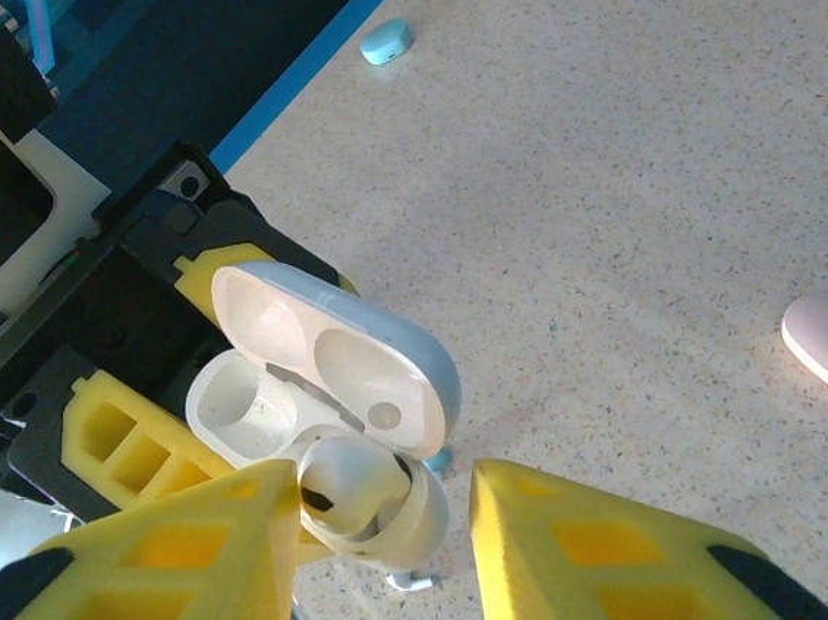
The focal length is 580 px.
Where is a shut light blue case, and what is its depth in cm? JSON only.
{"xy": [383, 41], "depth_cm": 65.4}
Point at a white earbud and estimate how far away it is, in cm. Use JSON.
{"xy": [353, 485], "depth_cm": 9.1}
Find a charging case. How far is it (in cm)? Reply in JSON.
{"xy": [249, 408], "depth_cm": 12.2}
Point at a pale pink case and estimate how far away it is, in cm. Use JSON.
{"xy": [817, 334], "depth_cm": 32.7}
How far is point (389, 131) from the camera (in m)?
0.616
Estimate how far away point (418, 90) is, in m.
0.623
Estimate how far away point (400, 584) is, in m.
0.393
